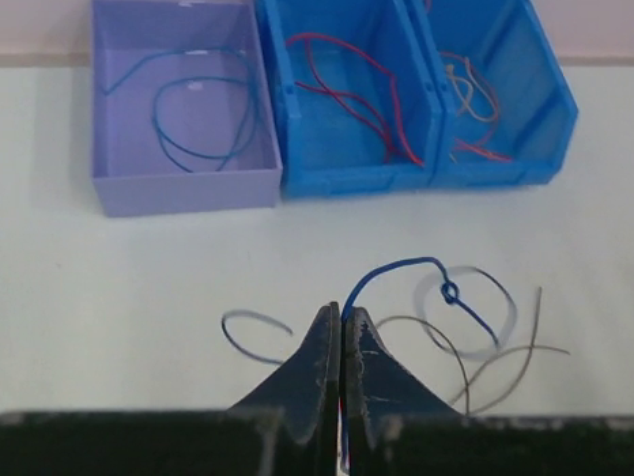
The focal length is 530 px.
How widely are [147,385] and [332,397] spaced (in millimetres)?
419

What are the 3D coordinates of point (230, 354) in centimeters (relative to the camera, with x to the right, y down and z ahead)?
(-7.8, 10.6, 48.8)

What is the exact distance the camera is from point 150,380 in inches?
18.42

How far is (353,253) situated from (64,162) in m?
0.31

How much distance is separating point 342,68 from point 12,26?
36.2cm

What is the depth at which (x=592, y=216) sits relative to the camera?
62.6cm

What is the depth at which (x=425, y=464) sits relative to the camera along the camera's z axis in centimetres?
3.2

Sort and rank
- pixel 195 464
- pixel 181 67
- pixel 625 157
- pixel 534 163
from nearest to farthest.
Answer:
pixel 195 464
pixel 534 163
pixel 181 67
pixel 625 157

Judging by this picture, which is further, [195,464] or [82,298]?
[82,298]

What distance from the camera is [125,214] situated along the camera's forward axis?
527mm

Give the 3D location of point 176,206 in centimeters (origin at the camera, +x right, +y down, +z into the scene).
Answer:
(-13.7, -3.1, 52.9)

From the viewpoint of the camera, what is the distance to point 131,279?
507mm

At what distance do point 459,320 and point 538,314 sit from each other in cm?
9.2

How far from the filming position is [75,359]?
1.531ft

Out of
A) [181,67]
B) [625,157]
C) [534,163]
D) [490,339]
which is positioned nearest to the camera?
[490,339]

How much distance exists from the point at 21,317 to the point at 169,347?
12.9 centimetres

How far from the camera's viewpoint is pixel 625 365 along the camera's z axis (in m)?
0.54

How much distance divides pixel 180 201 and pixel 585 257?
453 millimetres

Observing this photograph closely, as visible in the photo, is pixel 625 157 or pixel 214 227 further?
pixel 625 157

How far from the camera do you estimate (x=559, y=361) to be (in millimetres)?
533

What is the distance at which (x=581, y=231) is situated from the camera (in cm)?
61.3

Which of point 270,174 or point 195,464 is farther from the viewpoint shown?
point 270,174

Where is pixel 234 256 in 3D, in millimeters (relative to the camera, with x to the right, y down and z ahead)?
(-81, 19, 533)
